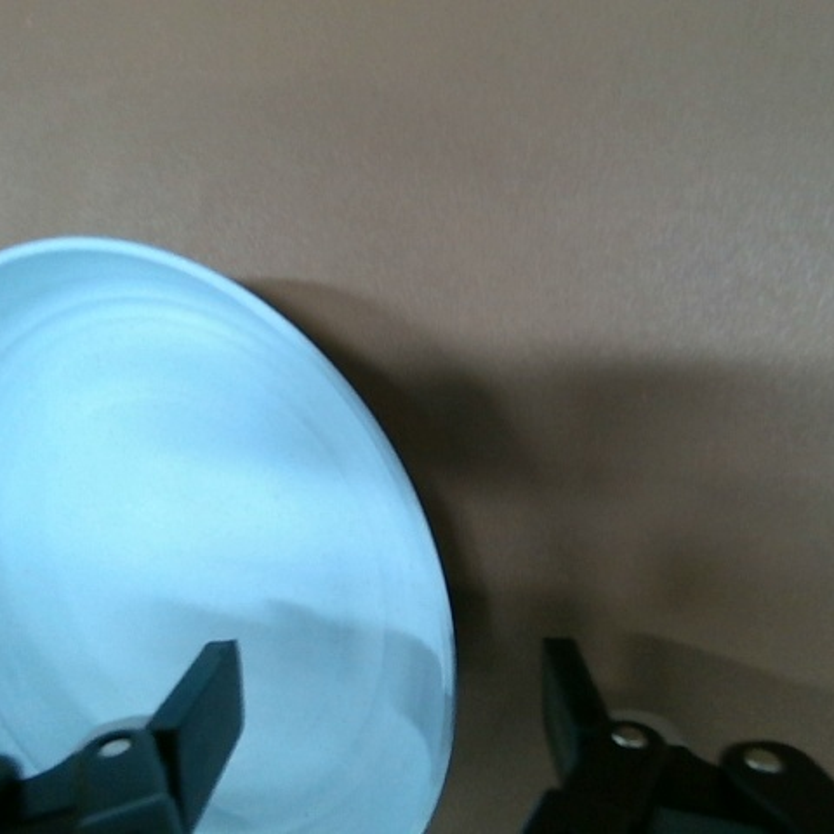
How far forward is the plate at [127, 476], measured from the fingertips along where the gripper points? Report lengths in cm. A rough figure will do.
~4 cm.
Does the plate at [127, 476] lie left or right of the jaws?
Left.
